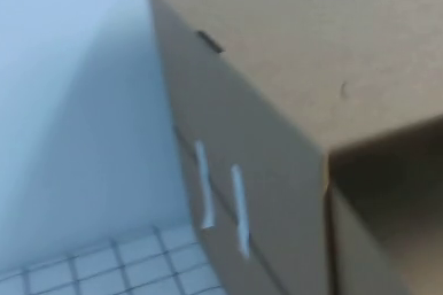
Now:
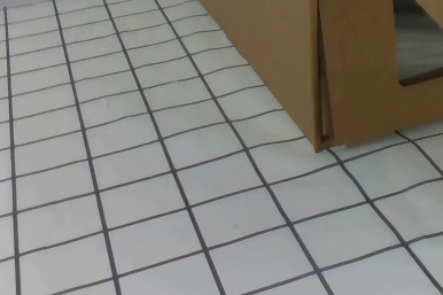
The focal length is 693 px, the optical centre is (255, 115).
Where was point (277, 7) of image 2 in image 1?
out of view
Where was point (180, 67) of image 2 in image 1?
out of view
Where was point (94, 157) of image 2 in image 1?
out of view
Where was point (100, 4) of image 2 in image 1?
[116, 265]
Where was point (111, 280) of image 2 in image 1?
out of view
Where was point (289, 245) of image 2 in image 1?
out of view
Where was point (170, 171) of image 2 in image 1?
out of view
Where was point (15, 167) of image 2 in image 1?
out of view
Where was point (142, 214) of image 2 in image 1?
out of view
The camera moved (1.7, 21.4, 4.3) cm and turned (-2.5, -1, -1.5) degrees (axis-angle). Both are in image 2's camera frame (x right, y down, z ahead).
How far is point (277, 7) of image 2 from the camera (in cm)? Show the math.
In image 1: out of view, so can't triangulate
Depth by eye ≈ 40.2 cm
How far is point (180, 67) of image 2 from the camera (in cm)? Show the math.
In image 1: out of view, so can't triangulate
Depth by eye ≈ 51.6 cm
